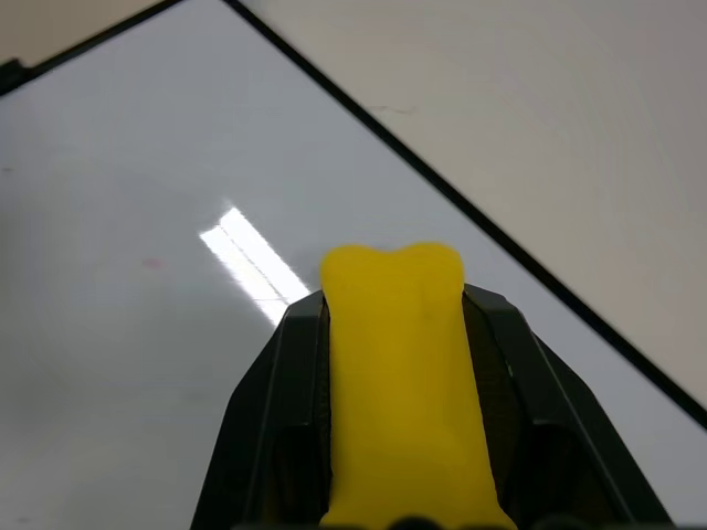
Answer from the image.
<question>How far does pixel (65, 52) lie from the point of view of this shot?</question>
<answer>Roughly 0.140m from the viewpoint.</answer>
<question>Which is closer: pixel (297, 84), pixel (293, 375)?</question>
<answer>The closer one is pixel (293, 375).</answer>
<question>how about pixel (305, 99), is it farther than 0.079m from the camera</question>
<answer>Yes.</answer>
